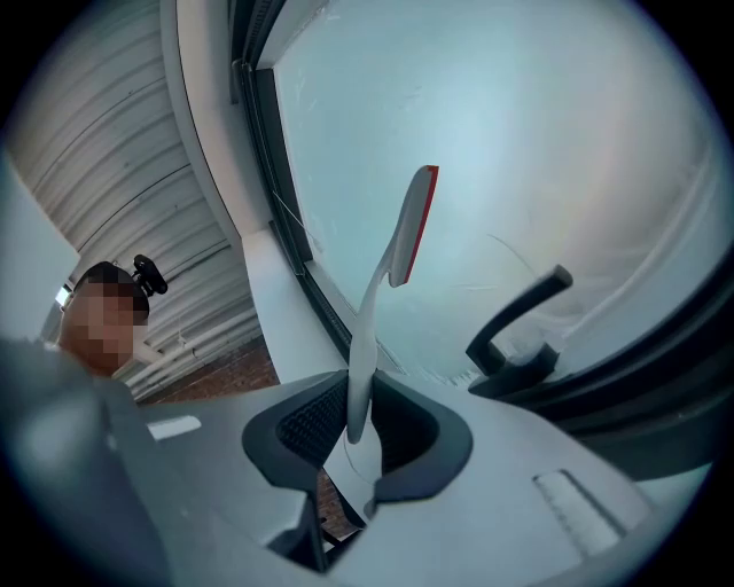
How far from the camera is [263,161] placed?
0.403 metres

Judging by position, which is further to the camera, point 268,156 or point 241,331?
point 241,331

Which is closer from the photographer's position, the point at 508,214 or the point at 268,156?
the point at 508,214

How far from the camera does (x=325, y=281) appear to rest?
2.348ft

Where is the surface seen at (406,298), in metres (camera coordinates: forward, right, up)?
(0.272, 0.062, -0.020)

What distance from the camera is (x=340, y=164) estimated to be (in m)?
0.252

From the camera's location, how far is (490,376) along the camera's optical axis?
130 millimetres

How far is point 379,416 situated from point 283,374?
0.599 m

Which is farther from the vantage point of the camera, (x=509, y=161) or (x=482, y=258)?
(x=482, y=258)

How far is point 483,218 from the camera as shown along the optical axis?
0.115m

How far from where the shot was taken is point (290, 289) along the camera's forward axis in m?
0.801

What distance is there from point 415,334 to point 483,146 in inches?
10.98

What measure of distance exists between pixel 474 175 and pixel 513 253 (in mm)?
65

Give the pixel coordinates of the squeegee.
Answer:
(369, 308)

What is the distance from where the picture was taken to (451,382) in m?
0.254

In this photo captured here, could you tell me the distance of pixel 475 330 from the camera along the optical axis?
169 mm

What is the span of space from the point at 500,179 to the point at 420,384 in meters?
0.139

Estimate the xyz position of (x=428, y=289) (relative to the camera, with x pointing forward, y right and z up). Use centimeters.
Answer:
(21.5, 7.8, -0.4)
